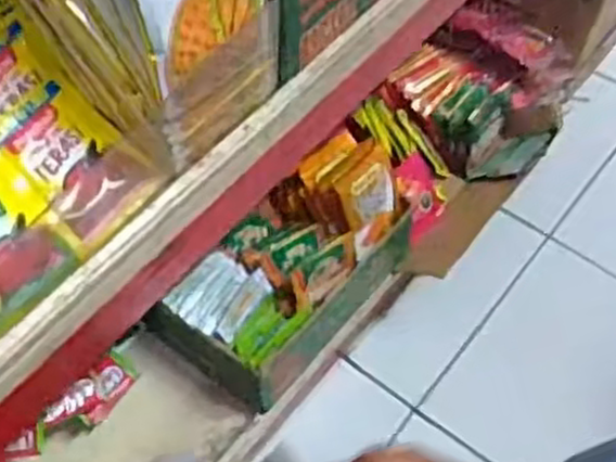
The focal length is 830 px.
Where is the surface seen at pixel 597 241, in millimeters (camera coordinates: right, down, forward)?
(414, 16, 1198)

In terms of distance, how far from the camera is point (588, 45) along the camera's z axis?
1.043 m

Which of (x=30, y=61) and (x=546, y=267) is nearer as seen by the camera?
(x=30, y=61)

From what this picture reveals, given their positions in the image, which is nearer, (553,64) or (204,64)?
(204,64)

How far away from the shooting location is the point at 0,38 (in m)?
0.421

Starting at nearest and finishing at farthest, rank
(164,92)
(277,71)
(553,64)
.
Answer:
(164,92), (277,71), (553,64)

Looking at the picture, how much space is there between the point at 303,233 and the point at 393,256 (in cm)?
11.6

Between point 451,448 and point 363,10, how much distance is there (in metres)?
0.527

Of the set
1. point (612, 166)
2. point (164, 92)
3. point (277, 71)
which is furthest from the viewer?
point (612, 166)

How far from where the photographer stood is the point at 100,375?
0.779 metres

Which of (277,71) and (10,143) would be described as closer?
(10,143)

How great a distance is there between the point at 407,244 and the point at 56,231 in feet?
1.801

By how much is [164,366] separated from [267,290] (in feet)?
0.466

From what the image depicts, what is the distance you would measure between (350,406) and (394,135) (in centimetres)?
30.9

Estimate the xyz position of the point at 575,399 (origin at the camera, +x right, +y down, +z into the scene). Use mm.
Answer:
(353, 224, 1096)

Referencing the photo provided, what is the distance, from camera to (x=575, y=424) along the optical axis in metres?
1.103

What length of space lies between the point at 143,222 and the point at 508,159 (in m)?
0.613

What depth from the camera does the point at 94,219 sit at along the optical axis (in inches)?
16.99

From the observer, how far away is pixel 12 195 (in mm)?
397

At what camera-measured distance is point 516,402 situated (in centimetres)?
115.6

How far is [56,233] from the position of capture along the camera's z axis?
404mm

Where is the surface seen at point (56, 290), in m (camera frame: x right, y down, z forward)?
(-0.123, 0.029, 0.401)

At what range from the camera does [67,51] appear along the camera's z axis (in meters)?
0.416
